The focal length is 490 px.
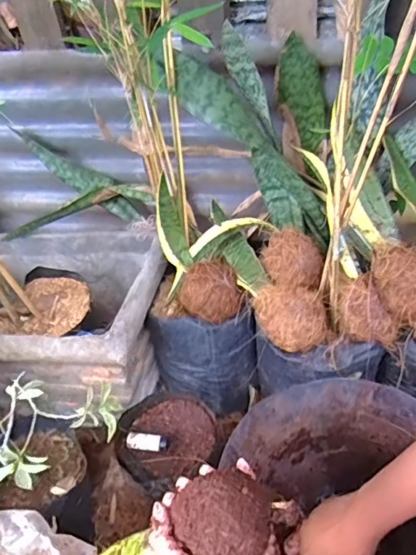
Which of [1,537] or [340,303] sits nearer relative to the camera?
[1,537]

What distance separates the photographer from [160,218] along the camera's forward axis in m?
0.717

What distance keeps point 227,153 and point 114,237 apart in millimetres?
263

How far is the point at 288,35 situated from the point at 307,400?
519mm

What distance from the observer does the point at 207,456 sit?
2.121ft

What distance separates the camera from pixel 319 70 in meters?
0.741

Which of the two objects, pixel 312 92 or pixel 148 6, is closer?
pixel 148 6

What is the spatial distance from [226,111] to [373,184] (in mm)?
232

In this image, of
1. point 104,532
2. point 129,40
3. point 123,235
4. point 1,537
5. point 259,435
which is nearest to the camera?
point 1,537

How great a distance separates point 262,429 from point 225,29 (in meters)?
0.513

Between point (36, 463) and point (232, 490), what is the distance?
0.289 metres

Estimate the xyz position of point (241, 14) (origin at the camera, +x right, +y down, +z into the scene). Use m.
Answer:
(0.052, -0.407, 0.724)

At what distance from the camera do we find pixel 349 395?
0.561 m

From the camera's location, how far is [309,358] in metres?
0.667

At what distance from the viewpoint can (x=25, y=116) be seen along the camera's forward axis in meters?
0.891

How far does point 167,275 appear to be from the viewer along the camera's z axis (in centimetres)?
80.5

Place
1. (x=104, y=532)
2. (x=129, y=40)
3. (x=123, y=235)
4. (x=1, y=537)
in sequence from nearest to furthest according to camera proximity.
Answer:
(x=1, y=537) < (x=129, y=40) < (x=104, y=532) < (x=123, y=235)

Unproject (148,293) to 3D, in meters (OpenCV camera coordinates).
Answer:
(-0.090, 0.022, 0.761)

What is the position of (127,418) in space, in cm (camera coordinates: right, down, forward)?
(-11.1, 19.3, 69.9)

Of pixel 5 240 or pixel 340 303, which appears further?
pixel 5 240

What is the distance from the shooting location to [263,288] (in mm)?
695

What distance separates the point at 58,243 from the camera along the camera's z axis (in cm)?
93.5

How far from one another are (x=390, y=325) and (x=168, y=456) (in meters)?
0.336
